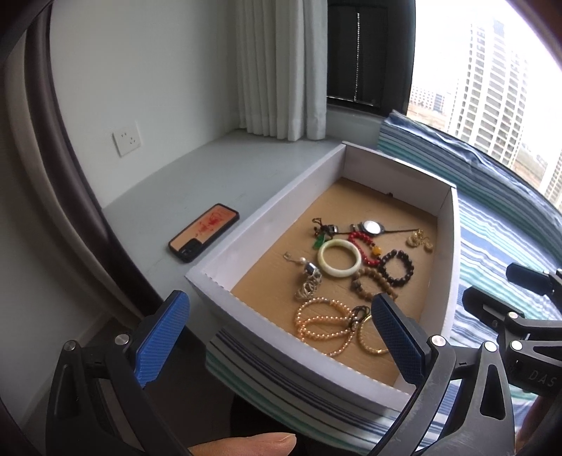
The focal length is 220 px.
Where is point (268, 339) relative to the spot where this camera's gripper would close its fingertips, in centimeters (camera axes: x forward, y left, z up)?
(5.5, 1.0, -6.7)

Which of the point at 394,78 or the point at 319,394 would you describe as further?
the point at 394,78

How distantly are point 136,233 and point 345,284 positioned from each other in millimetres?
467

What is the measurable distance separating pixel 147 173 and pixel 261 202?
1.488 ft

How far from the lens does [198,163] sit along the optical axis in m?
0.657

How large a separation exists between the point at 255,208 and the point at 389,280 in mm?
314

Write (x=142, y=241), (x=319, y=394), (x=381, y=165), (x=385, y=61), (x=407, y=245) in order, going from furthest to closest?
(x=385, y=61), (x=381, y=165), (x=142, y=241), (x=407, y=245), (x=319, y=394)

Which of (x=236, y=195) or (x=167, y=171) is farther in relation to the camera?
(x=167, y=171)

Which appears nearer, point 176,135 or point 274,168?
point 274,168

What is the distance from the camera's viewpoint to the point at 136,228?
0.449 metres

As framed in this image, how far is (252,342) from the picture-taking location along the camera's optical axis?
0.825 feet

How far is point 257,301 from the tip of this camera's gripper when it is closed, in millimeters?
203

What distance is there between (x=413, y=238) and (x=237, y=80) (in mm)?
811

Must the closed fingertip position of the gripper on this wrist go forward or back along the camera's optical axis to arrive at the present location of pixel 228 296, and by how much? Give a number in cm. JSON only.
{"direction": "forward", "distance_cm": 8.9}

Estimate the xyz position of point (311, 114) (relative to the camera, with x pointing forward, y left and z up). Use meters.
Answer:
(0.688, -0.116, 0.420)

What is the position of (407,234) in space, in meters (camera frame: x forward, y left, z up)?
(0.403, -0.272, -0.005)

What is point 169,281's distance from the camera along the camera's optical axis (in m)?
0.348

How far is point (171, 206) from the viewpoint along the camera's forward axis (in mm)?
502

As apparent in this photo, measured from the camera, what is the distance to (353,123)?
0.685 m

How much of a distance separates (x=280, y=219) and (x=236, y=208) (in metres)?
0.150

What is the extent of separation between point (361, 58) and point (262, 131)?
509 mm

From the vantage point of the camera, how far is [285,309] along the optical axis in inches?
12.07

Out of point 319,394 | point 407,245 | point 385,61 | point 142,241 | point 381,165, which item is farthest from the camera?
point 385,61

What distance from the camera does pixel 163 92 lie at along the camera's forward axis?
531mm

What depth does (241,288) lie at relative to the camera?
0.335 metres

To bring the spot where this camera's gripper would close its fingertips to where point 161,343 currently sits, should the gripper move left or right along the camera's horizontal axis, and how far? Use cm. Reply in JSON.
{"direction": "left", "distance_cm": 5.0}

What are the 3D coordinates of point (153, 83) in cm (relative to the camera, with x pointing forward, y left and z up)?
(48.3, 40.2, 47.5)
